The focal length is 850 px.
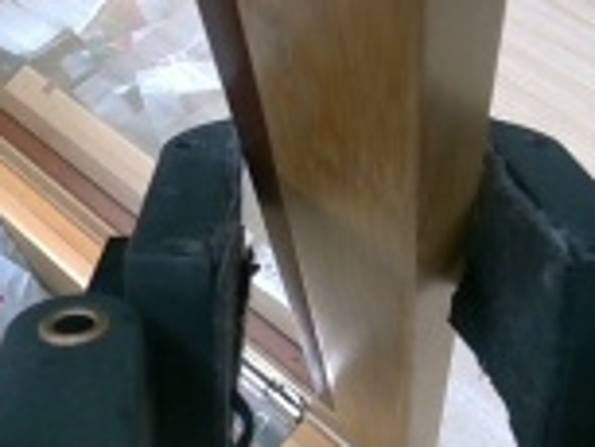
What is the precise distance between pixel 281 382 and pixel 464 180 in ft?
0.412

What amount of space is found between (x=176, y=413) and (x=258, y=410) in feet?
0.417

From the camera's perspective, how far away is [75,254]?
0.734 feet

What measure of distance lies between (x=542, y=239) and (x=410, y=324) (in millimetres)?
26

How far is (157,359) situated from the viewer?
7.6cm

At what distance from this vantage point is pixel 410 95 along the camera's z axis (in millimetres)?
69

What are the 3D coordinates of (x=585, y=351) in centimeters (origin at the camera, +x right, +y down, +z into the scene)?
(2.6, 1.1, 7.7)

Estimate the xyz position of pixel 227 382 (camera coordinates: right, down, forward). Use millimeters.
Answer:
(-7, 15, 82)

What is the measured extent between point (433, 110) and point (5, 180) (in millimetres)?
191

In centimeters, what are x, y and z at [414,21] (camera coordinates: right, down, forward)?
(0.9, -1.5, 6.3)

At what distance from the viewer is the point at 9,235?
233 mm

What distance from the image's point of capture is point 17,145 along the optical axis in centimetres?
23.9

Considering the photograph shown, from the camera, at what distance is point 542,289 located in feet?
0.260

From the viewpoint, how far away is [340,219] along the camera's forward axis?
0.306 ft

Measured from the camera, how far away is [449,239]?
0.303 ft

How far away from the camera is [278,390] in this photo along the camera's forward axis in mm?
203

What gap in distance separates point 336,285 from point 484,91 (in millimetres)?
43
